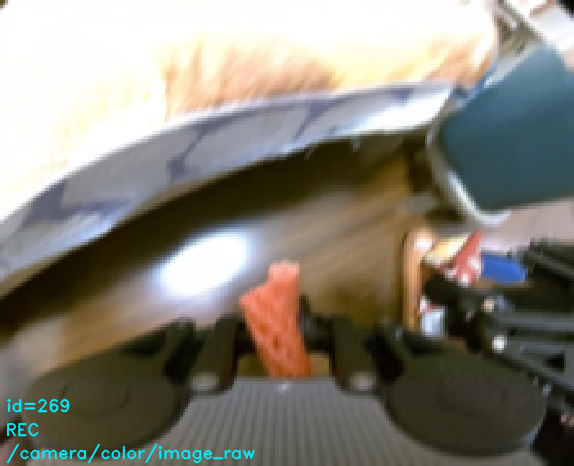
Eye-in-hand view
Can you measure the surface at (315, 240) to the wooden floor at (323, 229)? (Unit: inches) 1.1 in
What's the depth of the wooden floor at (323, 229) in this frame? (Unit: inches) 20.8 in
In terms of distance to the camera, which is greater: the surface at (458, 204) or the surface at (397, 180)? the surface at (397, 180)
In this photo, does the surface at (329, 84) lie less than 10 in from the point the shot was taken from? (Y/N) Y
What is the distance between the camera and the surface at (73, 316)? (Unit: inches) 15.6 in
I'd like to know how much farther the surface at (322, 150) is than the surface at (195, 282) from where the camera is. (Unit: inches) 3.4 in
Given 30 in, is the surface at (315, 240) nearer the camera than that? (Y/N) Y
